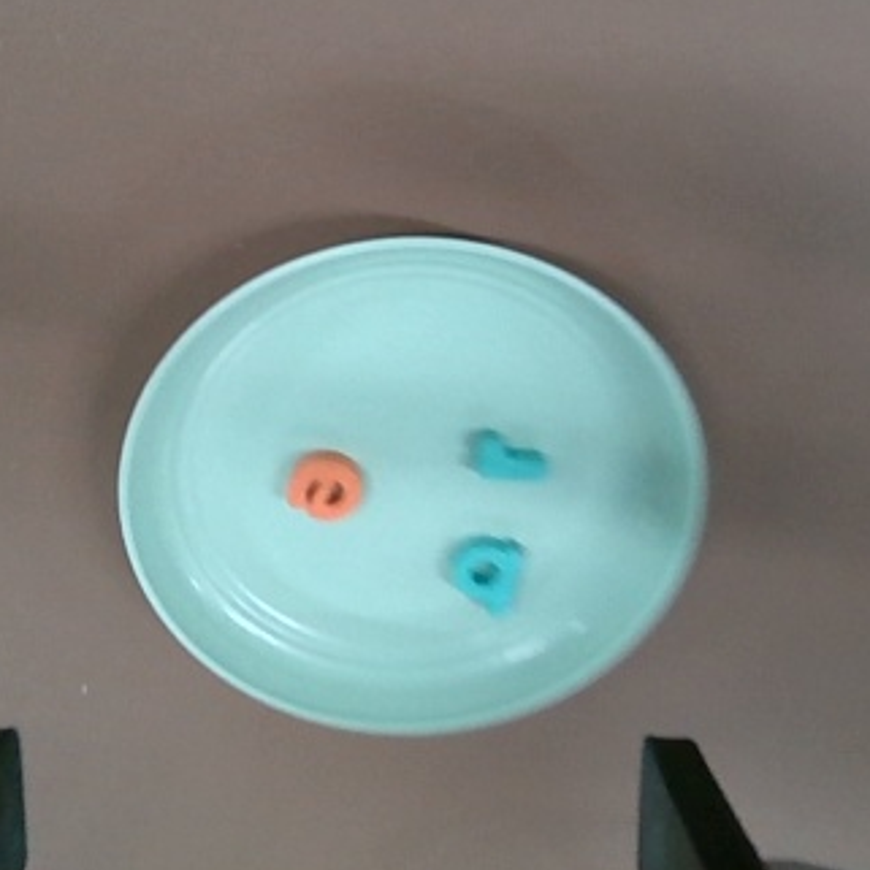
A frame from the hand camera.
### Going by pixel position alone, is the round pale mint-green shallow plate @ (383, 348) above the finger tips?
yes

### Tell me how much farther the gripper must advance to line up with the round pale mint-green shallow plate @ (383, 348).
roughly 19.8 cm

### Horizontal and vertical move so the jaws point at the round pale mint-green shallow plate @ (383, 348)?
0.3 cm right, 4.7 cm up

